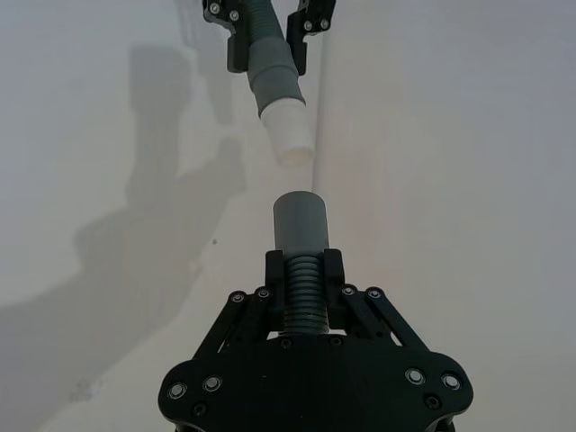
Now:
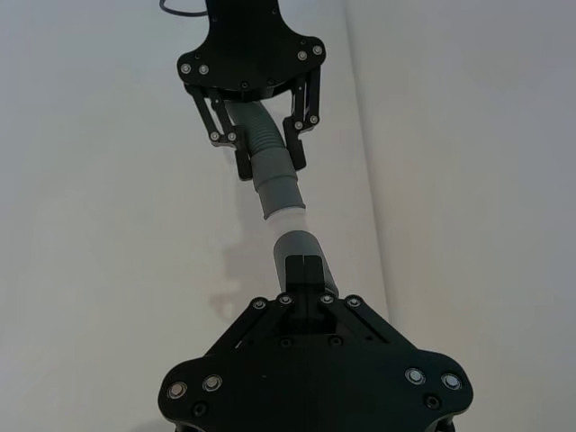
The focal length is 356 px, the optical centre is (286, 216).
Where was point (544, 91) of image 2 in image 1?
[519, 64]
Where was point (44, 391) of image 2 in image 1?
out of view
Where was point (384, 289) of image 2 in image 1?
hidden
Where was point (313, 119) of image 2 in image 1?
[324, 23]
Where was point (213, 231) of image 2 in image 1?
[165, 119]
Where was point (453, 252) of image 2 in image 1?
[389, 193]
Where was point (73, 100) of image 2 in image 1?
out of view
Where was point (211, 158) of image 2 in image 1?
[174, 32]
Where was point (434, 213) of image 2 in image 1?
[381, 154]
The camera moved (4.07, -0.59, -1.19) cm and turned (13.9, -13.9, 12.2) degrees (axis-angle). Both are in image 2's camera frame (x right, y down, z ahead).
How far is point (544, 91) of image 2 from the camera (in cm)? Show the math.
In image 1: (519, 64)
Lens distortion: small
Without the rotation = (519, 64) rotated by (-13.9, 13.9, -12.2) degrees = (599, 80)
Parallax in x = 599 - 544 = 55 px
Pixels from centre = 599 - 286 = 313 px
Depth = (focal length * move right - pixels from centre * move ahead) / parallax = (356 * 4.07 - 313 * (-1.19)) / 55 = (1448.92 - (-372.47)) / 55 = 1821.39 / 55 = 33.1 cm
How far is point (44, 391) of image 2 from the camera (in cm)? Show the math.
In image 1: out of view, so can't triangulate
Depth by eye: about 28.1 cm
